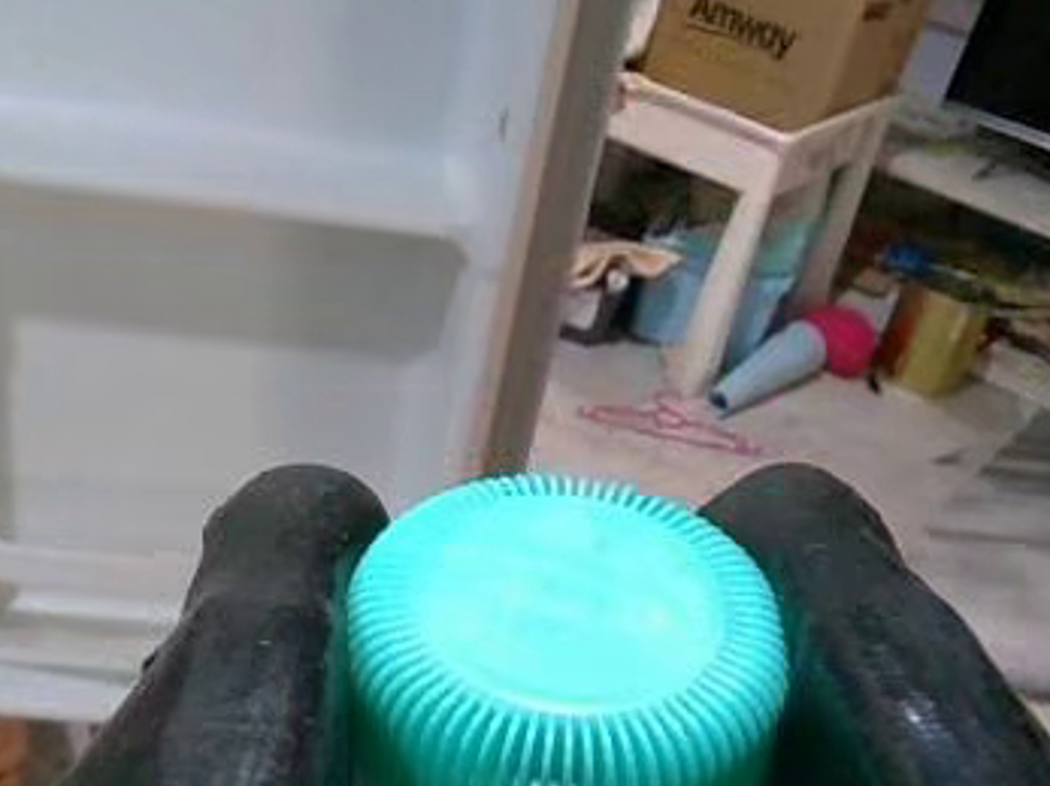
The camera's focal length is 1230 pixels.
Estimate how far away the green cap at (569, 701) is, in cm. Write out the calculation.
Actual size ≈ 2.7 cm
Edge pixels: (360, 714), (785, 688)
Size in pixels = √((785 − 360)² + (714 − 688)²) = 426 px
Distance = focal length × actual size / size in pixels = 1230 × 2.7 / 426 = 7.8 cm
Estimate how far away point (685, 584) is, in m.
0.082
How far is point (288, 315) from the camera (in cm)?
68.1
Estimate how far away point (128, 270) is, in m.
0.665
